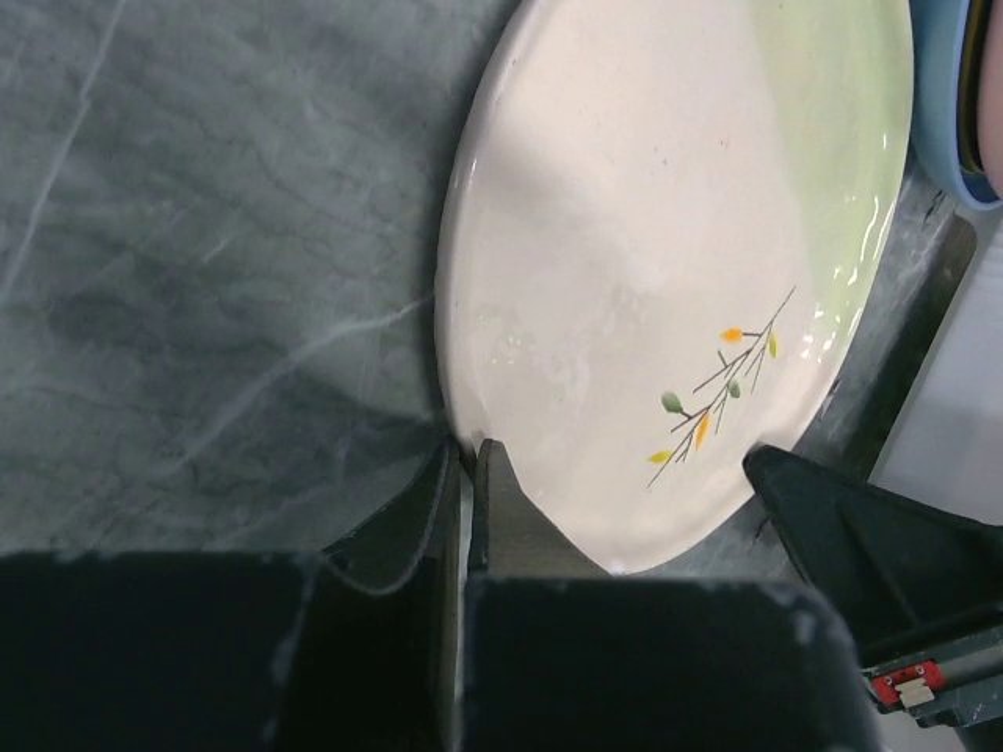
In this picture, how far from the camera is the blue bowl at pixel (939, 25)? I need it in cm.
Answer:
About 20.2 centimeters from the camera.
